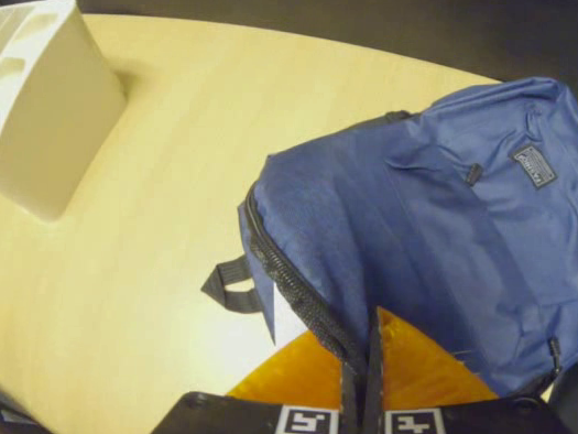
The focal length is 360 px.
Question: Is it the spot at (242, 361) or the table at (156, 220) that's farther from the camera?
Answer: table at (156, 220)

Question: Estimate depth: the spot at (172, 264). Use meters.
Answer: 0.380

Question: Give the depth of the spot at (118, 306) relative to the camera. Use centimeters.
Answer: 37.0

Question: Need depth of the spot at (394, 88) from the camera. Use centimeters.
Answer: 43.2

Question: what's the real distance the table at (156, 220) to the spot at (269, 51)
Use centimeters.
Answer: 31.2

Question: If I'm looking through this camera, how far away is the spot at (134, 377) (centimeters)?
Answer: 34.0

